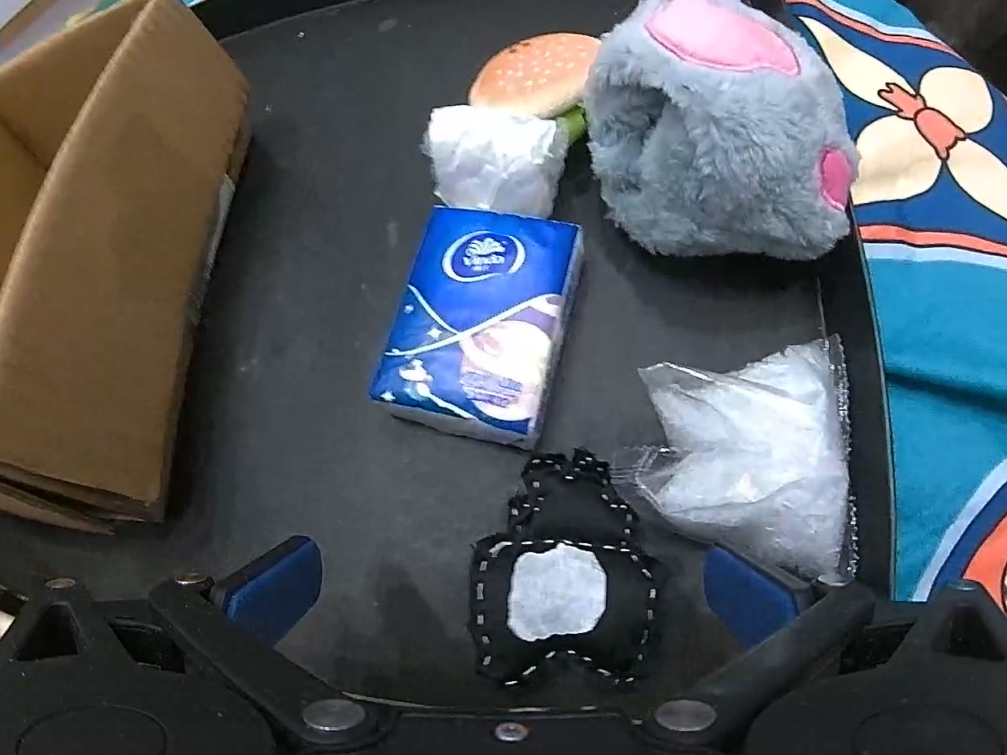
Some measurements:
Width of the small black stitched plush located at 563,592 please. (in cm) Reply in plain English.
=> The small black stitched plush located at 563,592 has a width of 5.2cm.
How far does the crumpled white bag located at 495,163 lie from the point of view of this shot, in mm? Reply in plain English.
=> From where the picture was taken, the crumpled white bag located at 495,163 is about 177mm away.
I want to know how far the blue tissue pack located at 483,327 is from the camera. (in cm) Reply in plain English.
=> Along the camera's viewing axis, the blue tissue pack located at 483,327 is 17.3cm out.
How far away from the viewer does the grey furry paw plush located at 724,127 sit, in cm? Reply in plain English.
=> The estimated depth of the grey furry paw plush located at 724,127 from the camera is 13.2cm.
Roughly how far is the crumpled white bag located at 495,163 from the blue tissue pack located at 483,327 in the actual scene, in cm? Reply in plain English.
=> A string stretched from the crumpled white bag located at 495,163 to the blue tissue pack located at 483,327 would measure 5.3cm.
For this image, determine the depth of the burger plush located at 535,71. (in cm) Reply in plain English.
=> The burger plush located at 535,71 lies at roughly 19.1cm from the camera.
